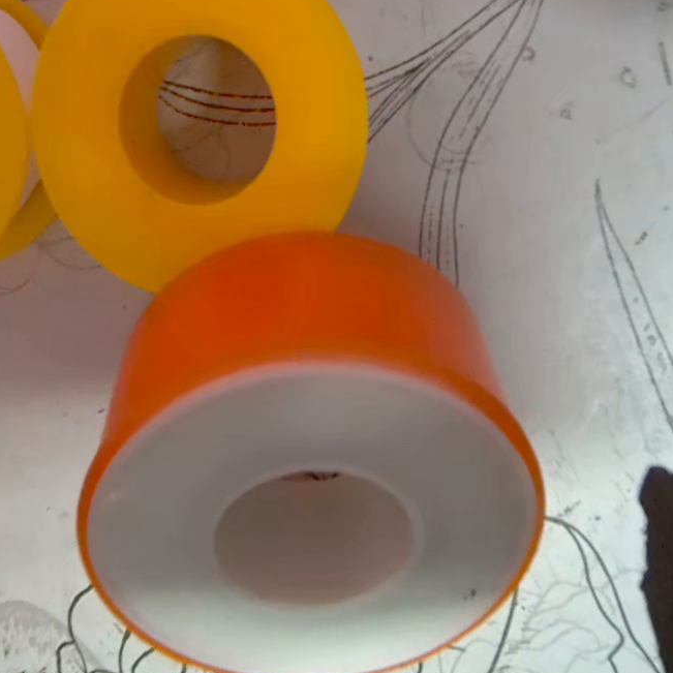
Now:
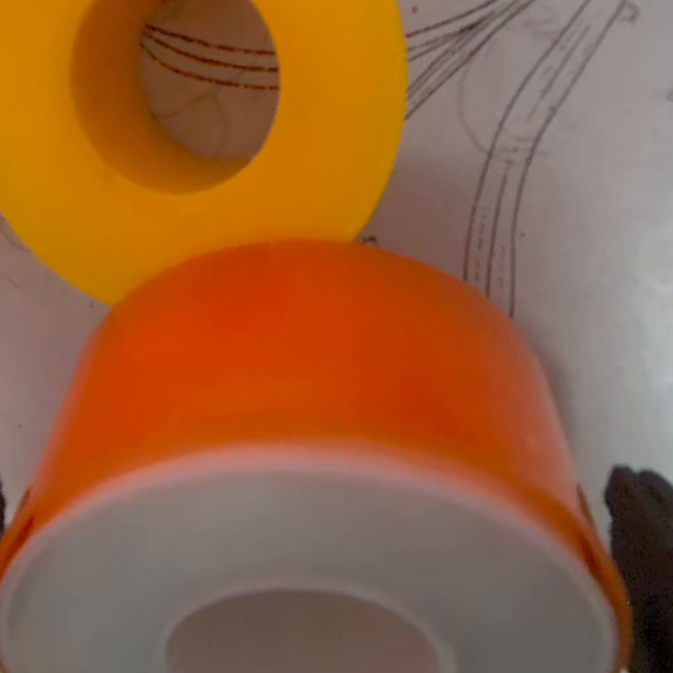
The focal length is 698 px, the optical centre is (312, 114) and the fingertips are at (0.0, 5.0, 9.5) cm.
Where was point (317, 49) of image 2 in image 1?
[303, 92]
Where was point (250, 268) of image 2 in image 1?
[260, 253]
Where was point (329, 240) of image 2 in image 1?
[317, 230]
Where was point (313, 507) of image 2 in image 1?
[320, 405]
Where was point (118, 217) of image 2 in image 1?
[158, 226]
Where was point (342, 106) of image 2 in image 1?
[322, 134]
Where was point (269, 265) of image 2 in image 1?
[273, 249]
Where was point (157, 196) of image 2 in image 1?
[188, 208]
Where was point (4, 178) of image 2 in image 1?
[70, 202]
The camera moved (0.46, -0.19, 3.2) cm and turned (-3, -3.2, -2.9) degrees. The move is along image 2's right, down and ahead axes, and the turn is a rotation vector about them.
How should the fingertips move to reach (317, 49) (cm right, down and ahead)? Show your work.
Same point in image 1: (303, 92)
Lens distortion: small
Corrected for the turn = (303, 92) rotated by (3, 3.2, 2.9) degrees = (344, 56)
Shift in x = 344 − 317 = 27 px
Pixels from centre = 344 − 312 = 32 px
Depth = (focal length × move right − pixels from centre × move ahead) ÷ shift = (698 × 0.46 − 32 × 3.2) ÷ 27 = (321.08 − 102.4) ÷ 27 = 218.68 ÷ 27 = 8.1 cm
Right of the camera = (x − centre x) × depth ÷ focal length = (317 − 312) × 8.1 ÷ 698 = 0.1 cm
Down from the camera = (y − centre y) × depth ÷ focal length = (49 − 114) × 8.1 ÷ 698 = -0.8 cm
Offset = (right, down, depth) − fingertips = (0.1, -0.8, 8.1) − (0.0, 5.0, 9.5) = (0.1, -5.8, -1.4) cm
Between the fingers? no
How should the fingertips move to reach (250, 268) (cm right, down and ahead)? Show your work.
Same point in image 1: (260, 253)
Lens distortion: small
Corrected for the turn = (260, 253) rotated by (3, 3.2, 2.9) degrees = (293, 213)
Shift in y = 213 − 268 = -55 px
Pixels from centre = 213 − 114 = 99 px
Depth = (focal length × move down − pixels from centre × move ahead) ÷ shift = (698 × (-0.19) − 99 × 3.2) ÷ (-55) = (-132.62 − 316.8) ÷ (-55) = -449.42 ÷ (-55) = 8.2 cm
Right of the camera = (x − centre x) × depth ÷ focal length = (250 − 312) × 8.2 ÷ 698 = -0.7 cm
Down from the camera = (y − centre y) × depth ÷ focal length = (268 − 114) × 8.2 ÷ 698 = 1.8 cm
Offset = (right, down, depth) − fingertips = (-0.7, 1.8, 8.2) − (0.0, 5.0, 9.5) = (-0.7, -3.2, -1.3) cm
Between the fingers? no
